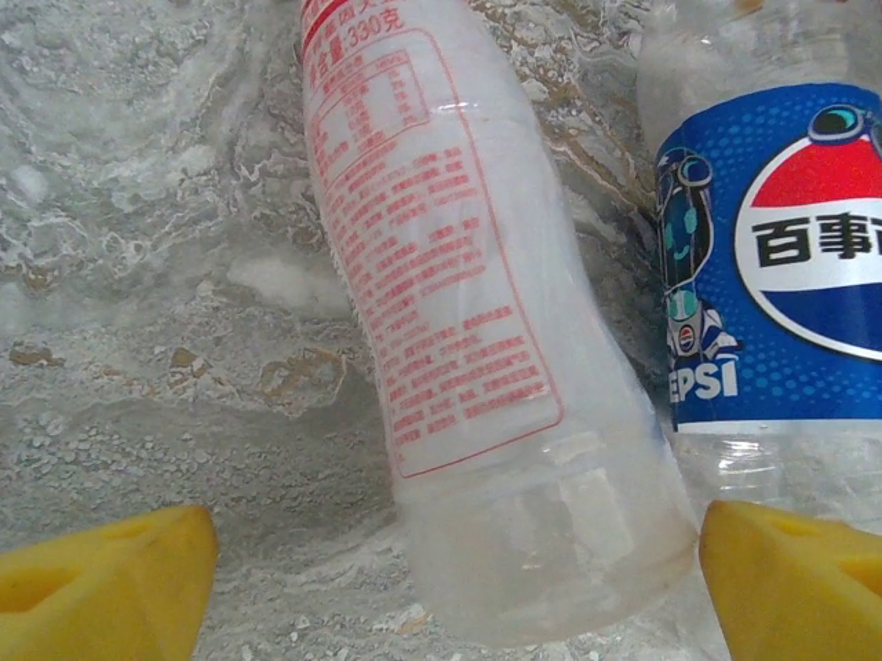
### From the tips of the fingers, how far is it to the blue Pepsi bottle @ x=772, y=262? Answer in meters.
0.086

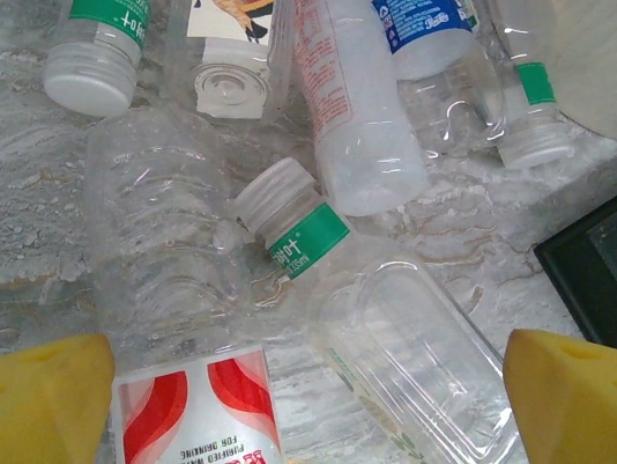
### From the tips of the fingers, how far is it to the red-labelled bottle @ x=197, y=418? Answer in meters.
0.085

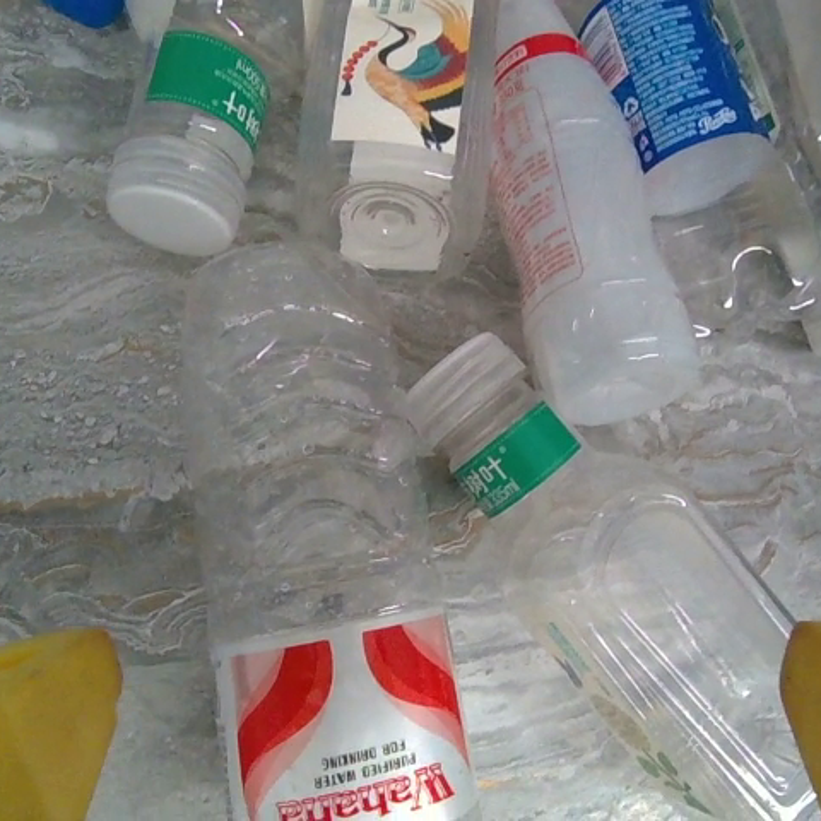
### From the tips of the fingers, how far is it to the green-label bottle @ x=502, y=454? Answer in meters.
0.111

